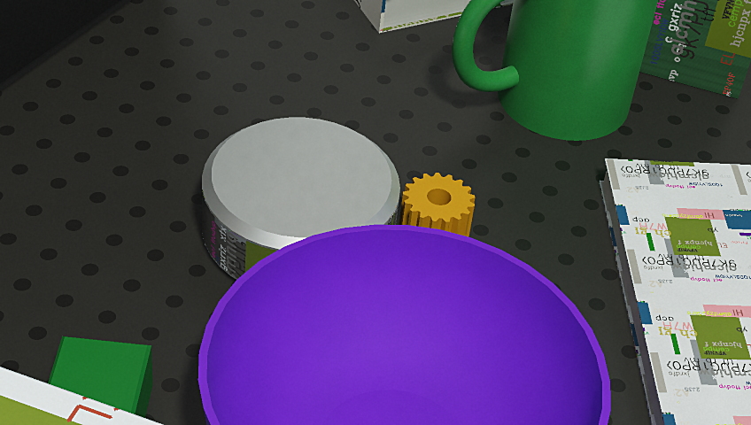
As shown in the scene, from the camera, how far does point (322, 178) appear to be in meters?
0.605

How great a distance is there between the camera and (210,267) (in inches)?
24.00

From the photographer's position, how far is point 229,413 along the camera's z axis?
20.48 inches

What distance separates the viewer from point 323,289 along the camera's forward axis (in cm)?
56.5

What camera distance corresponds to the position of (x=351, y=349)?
56.9 cm

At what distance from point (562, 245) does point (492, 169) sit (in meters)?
0.057

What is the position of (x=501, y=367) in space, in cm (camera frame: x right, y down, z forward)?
(5.0, 6.1, 56.1)

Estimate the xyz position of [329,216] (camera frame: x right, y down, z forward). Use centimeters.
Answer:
(-1.9, 0.2, 58.8)

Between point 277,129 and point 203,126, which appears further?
point 203,126

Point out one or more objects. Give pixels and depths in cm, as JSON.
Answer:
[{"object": "gear", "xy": [437, 204], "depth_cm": 63.8}]

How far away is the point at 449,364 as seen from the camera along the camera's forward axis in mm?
569

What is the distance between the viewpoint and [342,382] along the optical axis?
56.3 centimetres

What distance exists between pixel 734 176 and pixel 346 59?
0.665 ft

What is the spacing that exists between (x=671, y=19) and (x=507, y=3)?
100 mm

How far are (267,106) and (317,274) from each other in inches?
6.06

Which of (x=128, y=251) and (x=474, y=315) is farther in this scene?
(x=128, y=251)

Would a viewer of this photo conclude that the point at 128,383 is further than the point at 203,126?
No

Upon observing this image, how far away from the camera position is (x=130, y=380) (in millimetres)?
528
